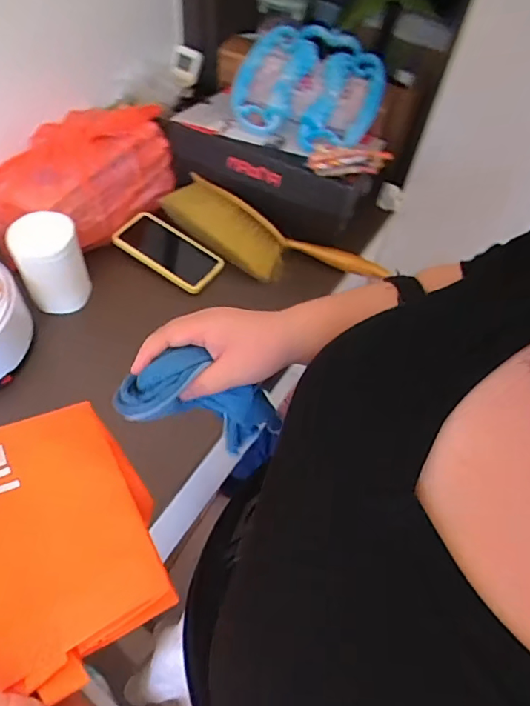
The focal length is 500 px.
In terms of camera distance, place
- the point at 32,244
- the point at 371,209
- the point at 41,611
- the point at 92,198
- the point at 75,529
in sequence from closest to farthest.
the point at 41,611
the point at 75,529
the point at 32,244
the point at 92,198
the point at 371,209

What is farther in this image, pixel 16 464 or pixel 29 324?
pixel 29 324

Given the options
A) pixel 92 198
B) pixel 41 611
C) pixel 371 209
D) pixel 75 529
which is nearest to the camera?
pixel 41 611

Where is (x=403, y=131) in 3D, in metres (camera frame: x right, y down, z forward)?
(0.244, -0.390, 0.879)

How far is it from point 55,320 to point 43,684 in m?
0.554

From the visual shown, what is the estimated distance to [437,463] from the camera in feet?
0.750

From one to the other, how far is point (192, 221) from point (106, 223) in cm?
13.4

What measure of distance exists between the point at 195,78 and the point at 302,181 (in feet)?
1.467

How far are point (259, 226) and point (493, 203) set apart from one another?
42.1 centimetres

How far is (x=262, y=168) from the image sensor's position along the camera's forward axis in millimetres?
779

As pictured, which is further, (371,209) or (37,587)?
(371,209)

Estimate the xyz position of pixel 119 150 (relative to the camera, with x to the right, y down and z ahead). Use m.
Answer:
(-0.230, -0.320, 0.788)

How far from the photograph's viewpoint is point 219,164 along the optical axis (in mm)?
820

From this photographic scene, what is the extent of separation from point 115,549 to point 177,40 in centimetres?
95.3

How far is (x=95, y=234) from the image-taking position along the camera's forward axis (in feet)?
2.517

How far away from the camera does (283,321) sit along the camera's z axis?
0.412 metres

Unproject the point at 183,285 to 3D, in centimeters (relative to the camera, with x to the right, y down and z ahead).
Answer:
(-12.8, -10.6, 78.2)

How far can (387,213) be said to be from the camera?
0.966 m

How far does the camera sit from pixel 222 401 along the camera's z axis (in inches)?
16.82

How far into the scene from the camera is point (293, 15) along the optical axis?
39.77 inches

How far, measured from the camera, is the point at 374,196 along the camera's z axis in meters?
0.963

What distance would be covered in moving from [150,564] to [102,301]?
538mm
